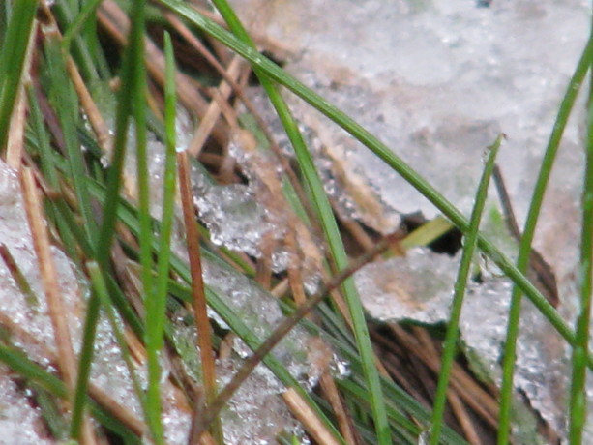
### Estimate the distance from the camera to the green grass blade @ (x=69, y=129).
approx. 186 mm

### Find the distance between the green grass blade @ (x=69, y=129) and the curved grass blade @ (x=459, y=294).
approx. 76 mm

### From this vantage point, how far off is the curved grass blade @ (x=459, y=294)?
approx. 164 mm

